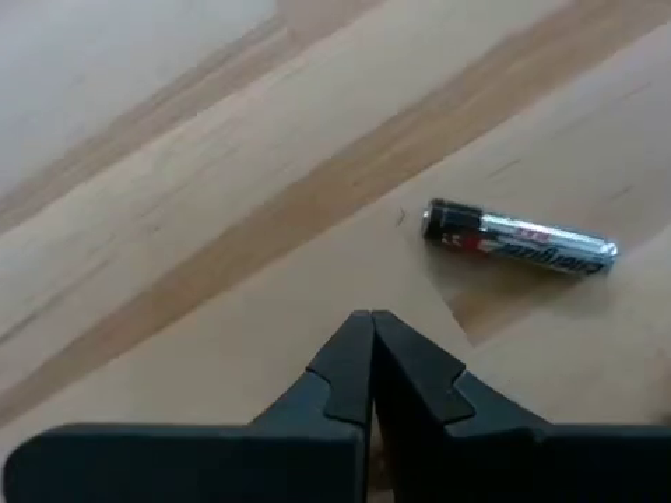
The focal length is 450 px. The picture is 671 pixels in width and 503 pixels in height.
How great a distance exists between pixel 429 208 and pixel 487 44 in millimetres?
46

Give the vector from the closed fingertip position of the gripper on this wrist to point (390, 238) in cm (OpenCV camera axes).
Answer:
(0.4, -2.3, 0.1)

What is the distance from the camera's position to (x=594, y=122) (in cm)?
11.1

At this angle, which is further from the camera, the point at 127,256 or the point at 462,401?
the point at 127,256

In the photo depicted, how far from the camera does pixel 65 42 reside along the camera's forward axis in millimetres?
118

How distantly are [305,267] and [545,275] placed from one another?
5.8 centimetres

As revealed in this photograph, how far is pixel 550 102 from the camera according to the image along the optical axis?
112 millimetres

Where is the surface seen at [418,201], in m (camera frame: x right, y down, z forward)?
(0.020, -0.012, 0.111)

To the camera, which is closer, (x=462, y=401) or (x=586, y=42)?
(x=462, y=401)

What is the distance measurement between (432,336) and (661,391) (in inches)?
2.17

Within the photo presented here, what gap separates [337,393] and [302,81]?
0.266ft

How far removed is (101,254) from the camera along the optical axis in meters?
0.113

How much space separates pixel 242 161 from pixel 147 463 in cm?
8.9

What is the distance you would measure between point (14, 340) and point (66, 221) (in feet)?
0.106

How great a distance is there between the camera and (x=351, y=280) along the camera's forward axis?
4.34 inches

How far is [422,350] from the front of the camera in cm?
8.2

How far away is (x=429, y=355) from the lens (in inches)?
3.16

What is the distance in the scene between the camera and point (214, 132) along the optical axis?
0.377 ft

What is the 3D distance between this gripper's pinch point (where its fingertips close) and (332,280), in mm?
17

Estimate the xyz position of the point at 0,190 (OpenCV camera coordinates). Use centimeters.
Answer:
(-8.6, -1.6, 11.6)

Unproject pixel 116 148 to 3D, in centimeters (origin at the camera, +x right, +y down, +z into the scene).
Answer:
(-5.6, -2.6, 11.5)

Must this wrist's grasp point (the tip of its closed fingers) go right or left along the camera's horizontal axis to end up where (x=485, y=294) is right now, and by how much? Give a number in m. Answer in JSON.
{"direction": "right", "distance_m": 0.026}

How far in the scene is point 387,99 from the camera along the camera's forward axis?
114mm

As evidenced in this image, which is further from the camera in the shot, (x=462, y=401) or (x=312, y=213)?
(x=312, y=213)

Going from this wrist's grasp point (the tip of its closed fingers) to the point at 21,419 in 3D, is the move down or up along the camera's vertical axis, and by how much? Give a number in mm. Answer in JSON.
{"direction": "down", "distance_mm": 22}
